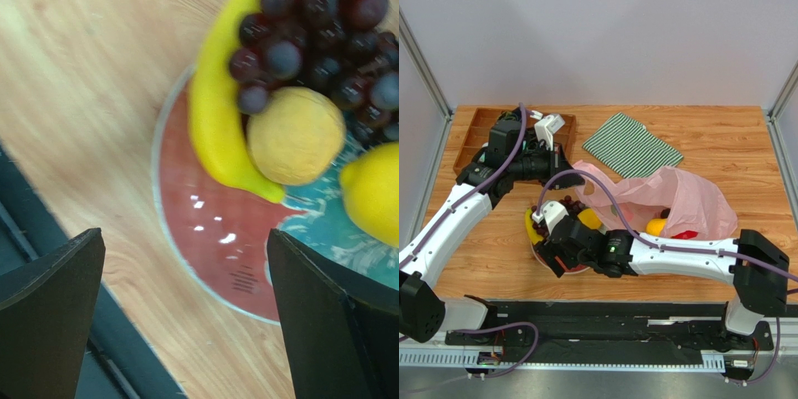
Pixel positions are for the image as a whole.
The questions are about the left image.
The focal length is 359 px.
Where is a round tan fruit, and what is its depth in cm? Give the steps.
Pixel: (294, 134)
Endpoints: (260, 171), (330, 101)
Span in the image = sqrt((330 - 260)^2 + (171 - 101)^2) = 99 px
Actual span: about 5.7 cm
Depth = focal length * actual span / span in the image = 359 * 5.7 / 99 = 20.7 cm
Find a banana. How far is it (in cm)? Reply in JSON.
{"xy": [216, 125], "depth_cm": 22.4}
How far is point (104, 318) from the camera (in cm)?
27.9
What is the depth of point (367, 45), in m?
0.20
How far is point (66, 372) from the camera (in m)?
0.11
